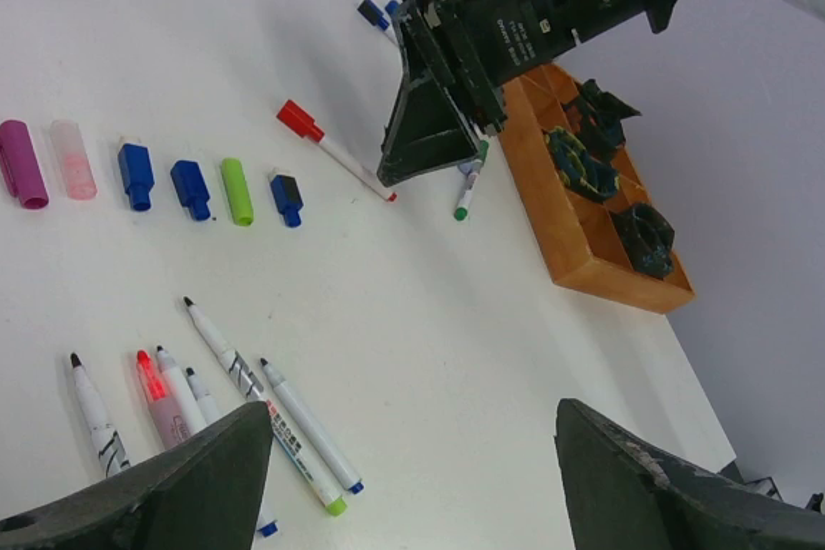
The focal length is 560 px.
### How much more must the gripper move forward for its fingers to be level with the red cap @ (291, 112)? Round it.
~29 centimetres.

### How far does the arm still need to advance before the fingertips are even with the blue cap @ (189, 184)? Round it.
~18 centimetres.

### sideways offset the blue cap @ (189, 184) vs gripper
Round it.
12 centimetres to the left.

